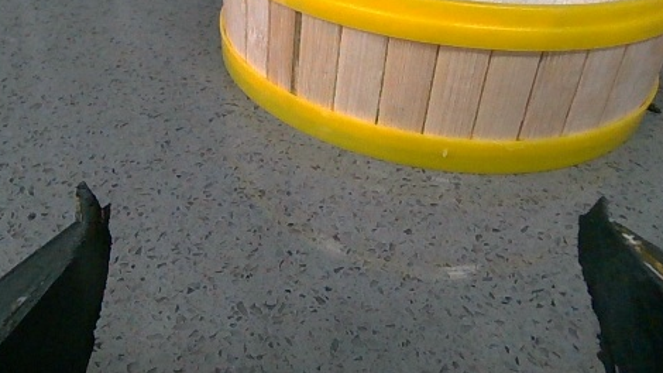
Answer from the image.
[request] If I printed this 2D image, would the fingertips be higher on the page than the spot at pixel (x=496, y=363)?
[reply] yes
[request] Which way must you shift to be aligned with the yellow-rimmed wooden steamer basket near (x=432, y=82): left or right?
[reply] right
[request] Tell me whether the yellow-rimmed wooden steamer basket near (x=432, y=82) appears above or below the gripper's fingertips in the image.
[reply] above
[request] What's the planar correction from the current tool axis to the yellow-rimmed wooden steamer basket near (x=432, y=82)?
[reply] right by 4.2 centimetres and down by 2.1 centimetres
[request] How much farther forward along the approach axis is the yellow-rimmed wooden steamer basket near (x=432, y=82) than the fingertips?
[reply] 10.0 centimetres
